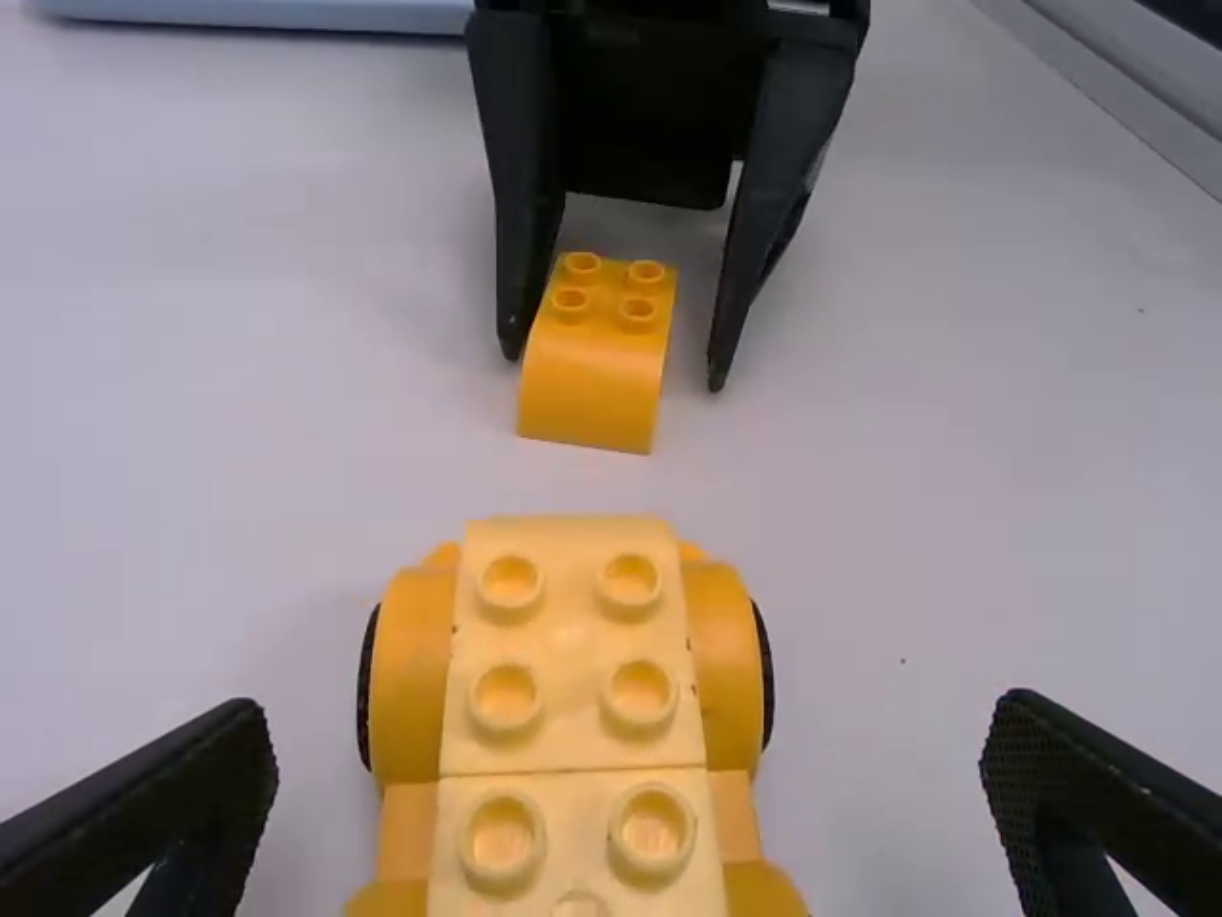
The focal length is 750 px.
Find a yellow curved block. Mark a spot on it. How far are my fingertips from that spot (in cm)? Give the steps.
Where the fingertips would meet: pixel (631, 736), depth ≈ 9.5 cm
Yellow curved block: pixel (600, 333), depth ≈ 17.2 cm
Ahead = object depth - fingertip depth = 17.2 - 9.5 = 7.7 cm
Right of the fingertips ≈ -0.7 cm
Down from the fingertips ≈ -6.5 cm
Straight-line distance = sqrt(ahead^2 + right^2 + down^2) = sqrt(7.7^2 + (-0.7)^2 + (-6.5)^2) = 10.1 cm
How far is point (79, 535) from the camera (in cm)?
14.9
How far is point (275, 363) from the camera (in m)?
0.188
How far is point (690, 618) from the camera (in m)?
0.107
